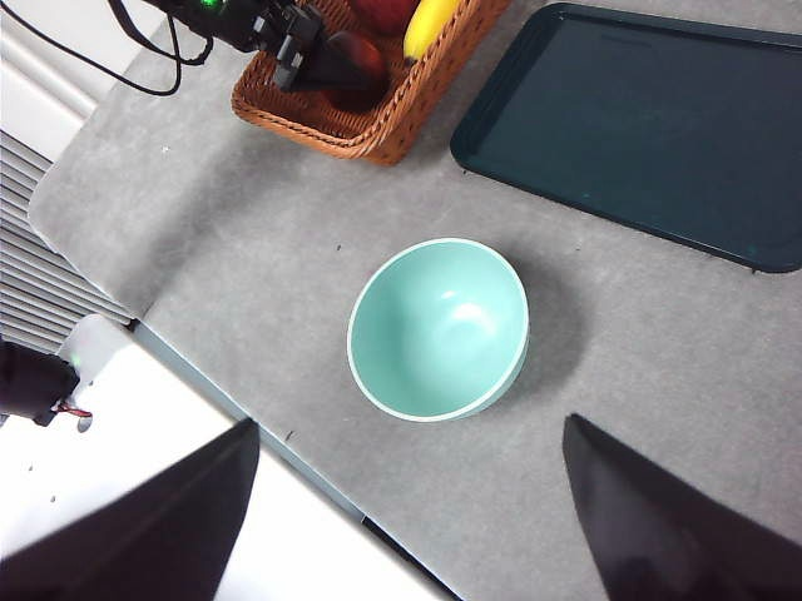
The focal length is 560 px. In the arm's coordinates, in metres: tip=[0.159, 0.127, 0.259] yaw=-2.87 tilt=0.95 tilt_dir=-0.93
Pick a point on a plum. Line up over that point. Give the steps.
Plum: pixel (355, 60)
Where the gripper would land: (602, 539)
Error right in the image ≈ -0.134 m
Error up in the image ≈ 0.366 m
Image right, in the arm's axes = (cos(yaw), sin(yaw)) = (cos(-2.87), sin(-2.87)) = (-0.963, -0.268)
Image up, in the arm's axes = (-sin(yaw), cos(yaw)) = (0.268, -0.963)
Move = error right · image right + error up · image up = -0.134 · (-0.963, -0.268) + 0.366 · (0.268, -0.963) = (0.227, -0.317) m
Goal = tip + move = (0.159, 0.127) + (0.227, -0.317) = (0.386, -0.190) m
Length of the move = √(0.227² + (-0.317)²) = 0.390 m
Lined up before the move (within 0.02 m)? 0.390 ≥ 0.02, so no
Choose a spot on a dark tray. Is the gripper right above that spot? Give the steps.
Dark tray: pixel (625, 124)
Where the gripper would land: (602, 539)
Error right in the image ≈ 0.059 m
Error up in the image ≈ 0.270 m
Image right, in the arm's axes = (cos(yaw), sin(yaw)) = (cos(-2.87), sin(-2.87)) = (-0.963, -0.268)
Image up, in the arm's axes = (-sin(yaw), cos(yaw)) = (0.268, -0.963)
Move = error right · image right + error up · image up = 0.059 · (-0.963, -0.268) + 0.270 · (0.268, -0.963) = (0.016, -0.276) m
Goal = tip + move = (0.159, 0.127) + (0.016, -0.276) = (0.175, -0.149) m
Length of the move = √(0.016² + (-0.276)²) = 0.276 m
Lined up (within 0.02 m)? 0.276 ≥ 0.02, so no
